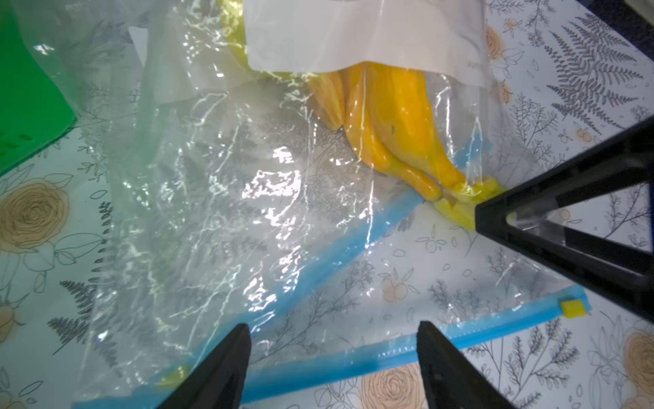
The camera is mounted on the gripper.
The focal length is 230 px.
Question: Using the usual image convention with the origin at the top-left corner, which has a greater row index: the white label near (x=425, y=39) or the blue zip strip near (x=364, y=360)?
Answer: The blue zip strip

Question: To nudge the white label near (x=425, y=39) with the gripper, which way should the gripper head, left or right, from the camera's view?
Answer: Right

